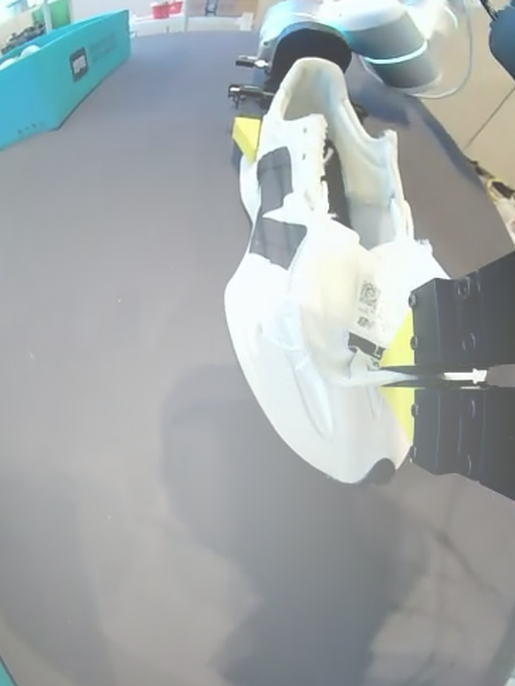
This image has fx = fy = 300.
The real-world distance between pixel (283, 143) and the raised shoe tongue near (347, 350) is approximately 121 mm.
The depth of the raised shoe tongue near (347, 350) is 116 mm.
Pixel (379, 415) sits 118 mm from the camera.
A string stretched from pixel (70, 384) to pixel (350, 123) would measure 267 mm.
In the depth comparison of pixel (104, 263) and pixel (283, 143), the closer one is pixel (283, 143).
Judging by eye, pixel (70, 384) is 170 mm from the camera.
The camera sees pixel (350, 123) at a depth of 170 mm.
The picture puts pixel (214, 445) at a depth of 171 mm.
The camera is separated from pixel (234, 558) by 149 mm.
